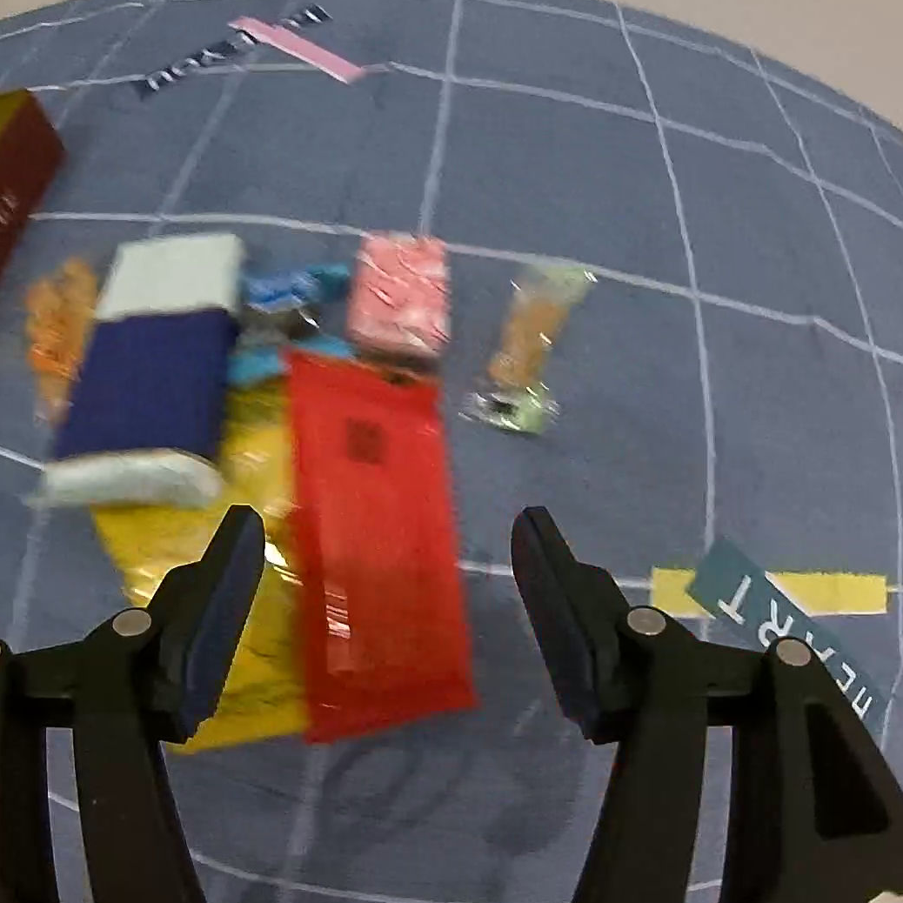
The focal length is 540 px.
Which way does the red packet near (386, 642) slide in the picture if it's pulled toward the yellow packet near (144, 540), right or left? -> left
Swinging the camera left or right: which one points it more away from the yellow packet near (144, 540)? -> right
